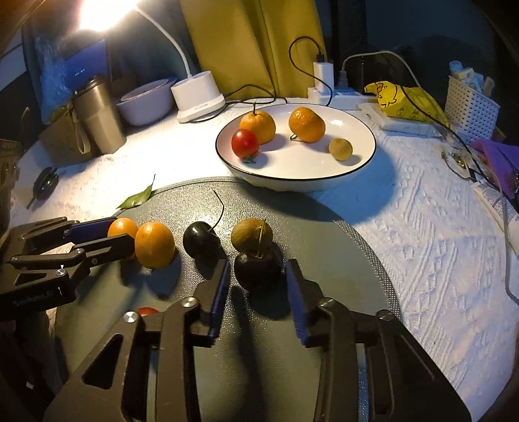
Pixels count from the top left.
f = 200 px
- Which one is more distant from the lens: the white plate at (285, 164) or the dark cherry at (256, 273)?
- The white plate.
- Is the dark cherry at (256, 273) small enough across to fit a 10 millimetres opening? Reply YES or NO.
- NO.
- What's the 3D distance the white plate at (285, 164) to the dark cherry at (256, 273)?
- Roughly 5.0 inches.
